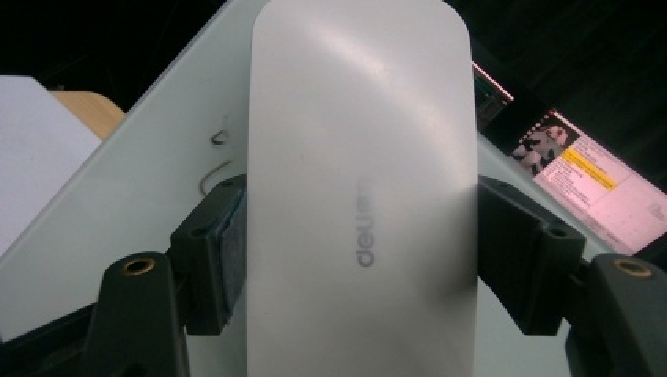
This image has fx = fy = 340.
- Depth check: which is nearer the camera, the spot at (663, 168) or the white eraser at (362, 181)? Answer in a sentence.
- For the spot at (663, 168) versus the white eraser at (362, 181), closer to the camera is the white eraser at (362, 181).
- What is the distance between the camera and the spot at (96, 74)? Answer in a sentence.
- The distance from the camera to the spot at (96, 74) is 1259 millimeters.
- Which is more close to camera, the spot at (272, 318) or the spot at (614, 68)? Answer in a sentence.
- In this photo, of the spot at (272, 318) and the spot at (614, 68), the one closer to the camera is the spot at (272, 318).
- What's the camera's distance to the spot at (162, 193)? Answer in a sentence.
- The range from the camera to the spot at (162, 193) is 117 millimeters.
- Is the spot at (548, 126) further away from the camera than the spot at (249, 259)?
- Yes.
- Length of the straight line joining the spot at (249, 259) and the white eraser at (362, 181)? Answer in a sentence.
- A straight line from the spot at (249, 259) to the white eraser at (362, 181) would be 37 millimeters long.
